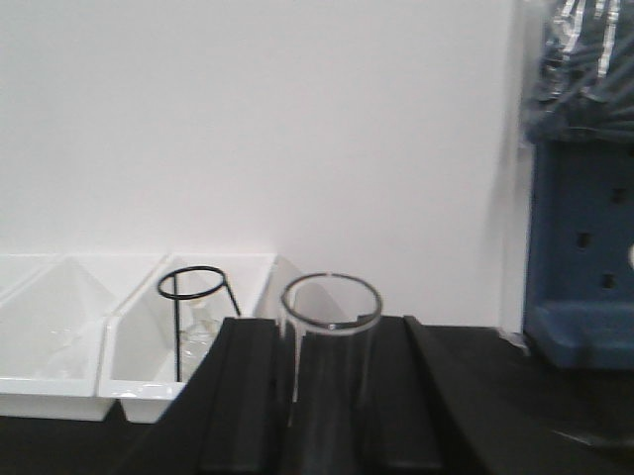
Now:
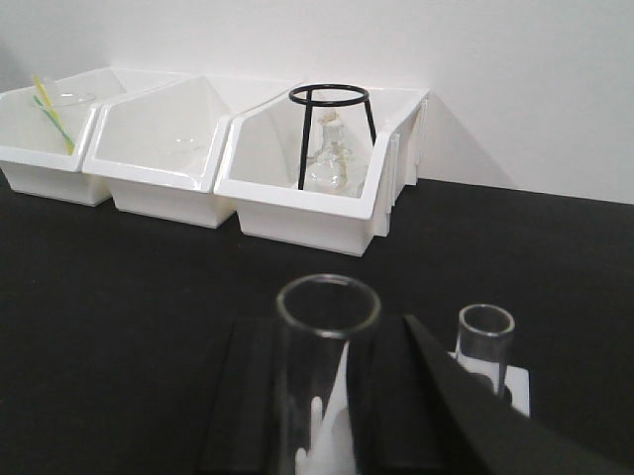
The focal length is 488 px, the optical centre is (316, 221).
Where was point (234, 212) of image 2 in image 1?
[117, 397]
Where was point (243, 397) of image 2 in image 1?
on the gripper
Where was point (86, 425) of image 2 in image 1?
out of view
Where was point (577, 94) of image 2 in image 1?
[387, 247]
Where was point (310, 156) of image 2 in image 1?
[183, 336]
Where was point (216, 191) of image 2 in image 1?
[99, 394]
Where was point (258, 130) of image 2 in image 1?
[132, 323]
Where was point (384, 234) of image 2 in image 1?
hidden
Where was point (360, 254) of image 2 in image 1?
hidden
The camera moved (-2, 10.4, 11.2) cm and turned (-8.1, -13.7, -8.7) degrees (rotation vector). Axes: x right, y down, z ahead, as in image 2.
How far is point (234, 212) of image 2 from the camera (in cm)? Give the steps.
Match in image 1: (117, 397)
Lens distortion: small
With the camera's turn undone = (117, 397) rotated by (8.1, 13.7, 8.7) degrees = (231, 293)
Shift in y = 293 - 212 = 81 px
Pixels from centre = 293 - 221 = 72 px
Depth = (focal length · move down - pixels from centre · move ahead) / shift = (488 · 10.4 - 72 · 11.2) / 81 = (5075.2 - 806.4) / 81 = 4268.8 / 81 = 52.7 cm
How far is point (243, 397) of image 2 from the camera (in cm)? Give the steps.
Match in image 1: it moves with the camera, so can't triangulate
Estimated depth ≈ 8.3 cm
